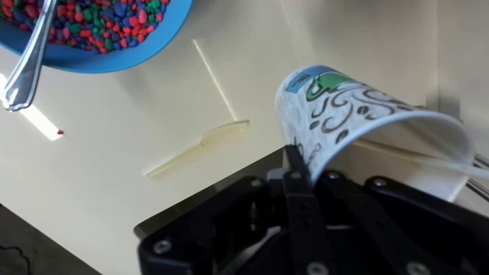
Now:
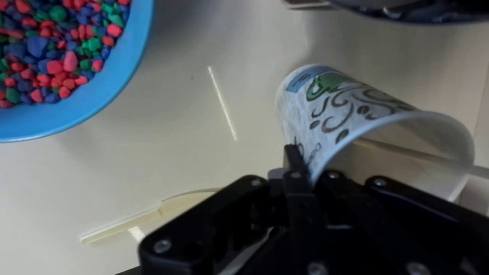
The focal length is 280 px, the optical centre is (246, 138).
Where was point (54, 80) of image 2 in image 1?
[134, 30]
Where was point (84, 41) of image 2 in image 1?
[148, 2]
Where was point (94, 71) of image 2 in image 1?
[157, 22]
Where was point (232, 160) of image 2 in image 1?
[251, 95]
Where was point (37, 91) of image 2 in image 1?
[123, 39]
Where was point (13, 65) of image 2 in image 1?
[107, 23]
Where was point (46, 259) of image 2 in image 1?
[119, 194]
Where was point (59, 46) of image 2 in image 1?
[132, 8]
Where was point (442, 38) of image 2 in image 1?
out of view
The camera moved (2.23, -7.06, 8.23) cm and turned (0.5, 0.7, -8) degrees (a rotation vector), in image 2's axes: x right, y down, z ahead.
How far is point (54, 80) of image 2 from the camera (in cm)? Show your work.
Match in image 1: (134, 30)
Lens distortion: small
Corrected for the turn = (134, 30) rotated by (-0.5, -0.7, 8) degrees = (146, 18)
Parallax in x = 146 - 54 = 92 px
Pixels from centre = 146 - 246 = -100 px
Depth = (focal length × move right - pixels from centre × move ahead) / parallax = (280 × 2.23 - (-100) × 8.23) / 92 = (624.4 - (-823)) / 92 = 1447.4 / 92 = 15.7 cm
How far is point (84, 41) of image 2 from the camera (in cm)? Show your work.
Match in image 1: (148, 2)
Lens distortion: small
Corrected for the turn = (148, 2) rotated by (-0.5, -0.7, 8) degrees = (164, -8)
Parallax in x = 164 - 84 = 80 px
Pixels from centre = 164 - 246 = -82 px
Depth = (focal length × move right - pixels from centre × move ahead) / parallax = (280 × 2.23 - (-82) × 8.23) / 80 = (624.4 - (-674.86)) / 80 = 1299.26 / 80 = 16.2 cm
